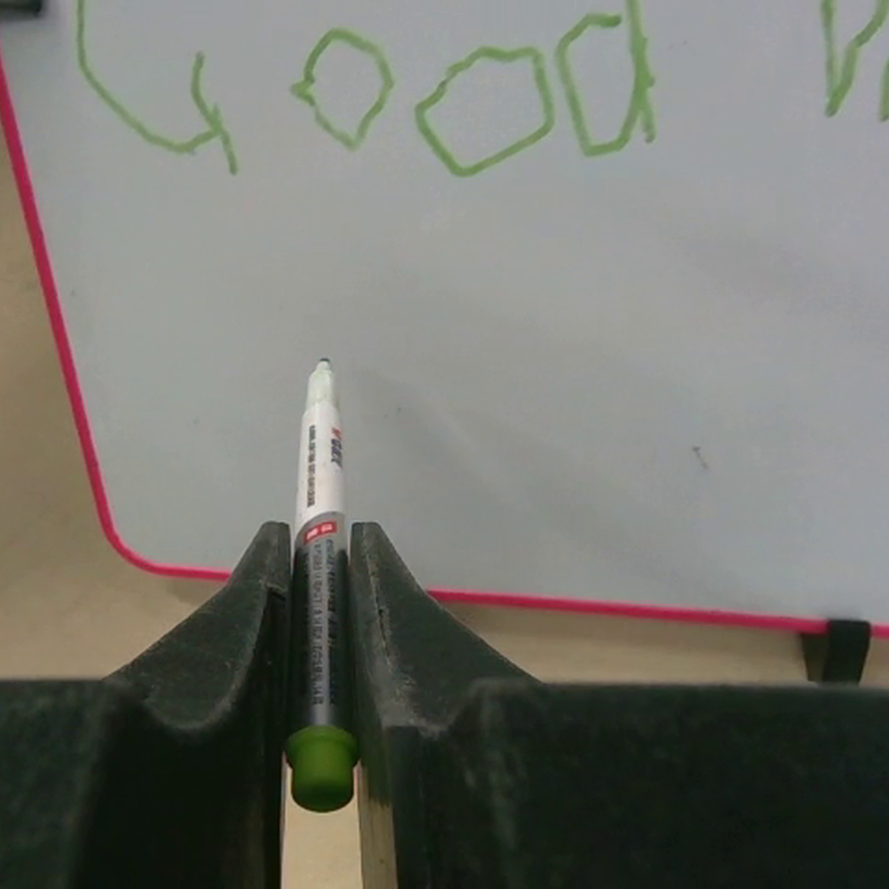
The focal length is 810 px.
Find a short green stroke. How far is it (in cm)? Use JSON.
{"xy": [308, 75], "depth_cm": 24.1}
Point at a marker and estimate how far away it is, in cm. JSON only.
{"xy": [319, 749], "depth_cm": 10.0}
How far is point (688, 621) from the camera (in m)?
0.300
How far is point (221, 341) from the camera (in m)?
0.292
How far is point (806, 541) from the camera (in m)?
0.273
